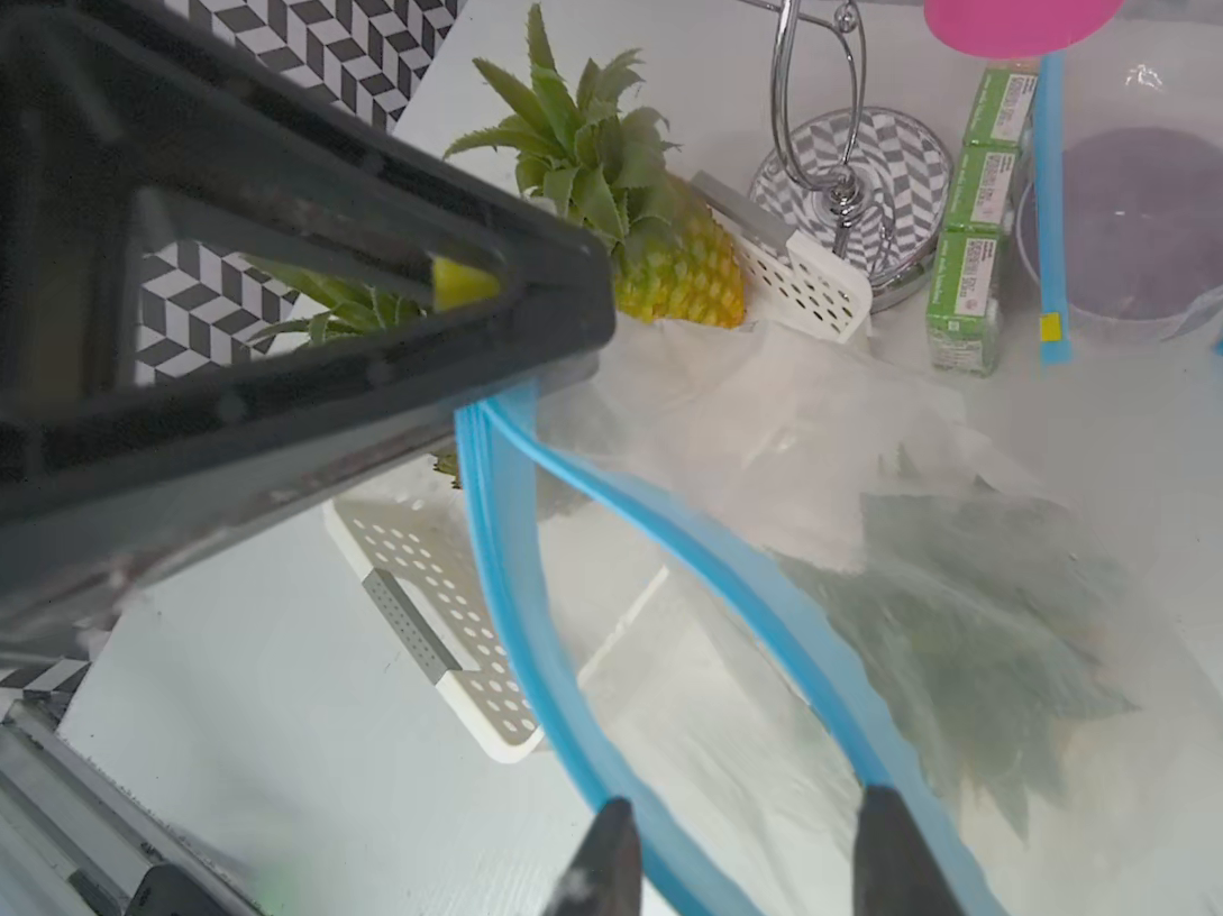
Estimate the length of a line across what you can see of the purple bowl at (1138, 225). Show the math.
Physical size ~ 9.8 cm
Edge pixels: (1160, 126), (1164, 318)
Size in pixels = sqrt((1164 - 1160)**2 + (318 - 126)**2) = 192 px
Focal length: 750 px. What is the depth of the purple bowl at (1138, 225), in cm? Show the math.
Depth = focal length * physical size / size in pixels = 750 * 9.8 / 192 = 38.3 cm
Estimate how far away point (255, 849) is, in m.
0.478
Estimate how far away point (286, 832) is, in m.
0.476
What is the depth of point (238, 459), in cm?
7.6
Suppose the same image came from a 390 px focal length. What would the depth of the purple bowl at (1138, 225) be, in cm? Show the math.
Depth = focal length * physical size / size in pixels = 390 * 9.8 / 192 = 19.9 cm
